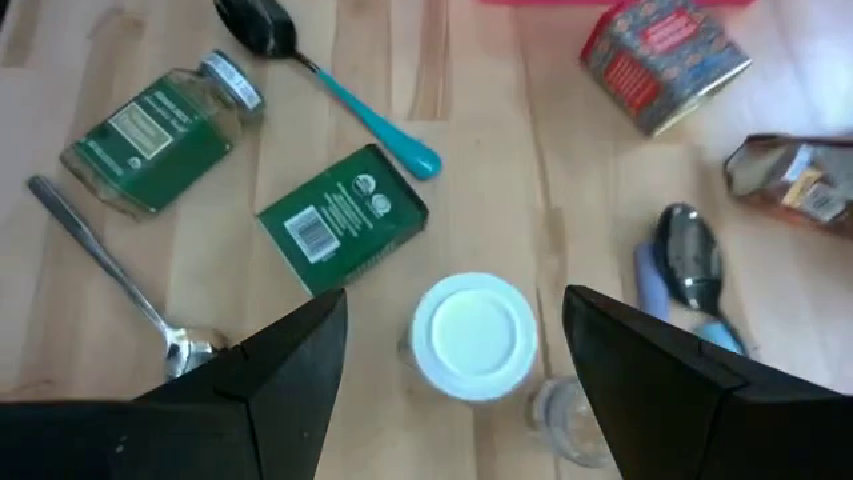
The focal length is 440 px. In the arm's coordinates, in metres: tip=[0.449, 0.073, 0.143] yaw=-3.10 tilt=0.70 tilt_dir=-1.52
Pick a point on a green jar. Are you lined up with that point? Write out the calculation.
Green jar: pixel (168, 127)
Spot straight below the gripper: (455, 334)
Gap right in the image ≈ -0.153 m
Gap up in the image ≈ 0.119 m
Image right, in the arm's axes = (cos(yaw), sin(yaw)) = (cos(-3.10), sin(-3.10)) = (-0.999, -0.042)
Image up, in the arm's axes = (-sin(yaw), cos(yaw)) = (0.042, -0.999)
Move = gap right × image right + gap up × image up = -0.153 × (-0.999, -0.042) + 0.119 × (0.042, -0.999) = (0.158, -0.112) m
Goal = tip + move = (0.449, 0.073) + (0.158, -0.112) = (0.607, -0.039) m
Length of the move = √(0.158² + (-0.112)²) = 0.194 m
Lined up (within 0.02 m)? 0.194 ≥ 0.02, so no
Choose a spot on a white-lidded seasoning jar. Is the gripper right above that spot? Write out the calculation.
White-lidded seasoning jar: pixel (475, 332)
Spot straight below the gripper: (455, 334)
Gap right in the image ≈ 0.007 m
Gap up in the image ≈ 0.001 m
Image right, in the arm's axes = (cos(yaw), sin(yaw)) = (cos(-3.10), sin(-3.10)) = (-0.999, -0.042)
Image up, in the arm's axes = (-sin(yaw), cos(yaw)) = (0.042, -0.999)
Move = gap right × image right + gap up × image up = 0.007 × (-0.999, -0.042) + 0.001 × (0.042, -0.999) = (-0.007, -0.001) m
Goal = tip + move = (0.449, 0.073) + (-0.007, -0.001) = (0.442, 0.072) m
Length of the move = √((-0.007)² + (-0.001)²) = 0.007 m
Lined up (within 0.02 m)? 0.007 < 0.02, so yes
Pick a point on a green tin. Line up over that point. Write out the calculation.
Green tin: pixel (344, 218)
Spot straight below the gripper: (455, 334)
Gap right in the image ≈ -0.056 m
Gap up in the image ≈ 0.072 m
Image right, in the arm's axes = (cos(yaw), sin(yaw)) = (cos(-3.10), sin(-3.10)) = (-0.999, -0.042)
Image up, in the arm's axes = (-sin(yaw), cos(yaw)) = (0.042, -0.999)
Move = gap right × image right + gap up × image up = -0.056 × (-0.999, -0.042) + 0.072 × (0.042, -0.999) = (0.059, -0.070) m
Goal = tip + move = (0.449, 0.073) + (0.059, -0.070) = (0.508, 0.003) m
Length of the move = √(0.059² + (-0.070)²) = 0.092 m
Lined up to begin with (within 0.02 m)? 0.092 ≥ 0.02, so no
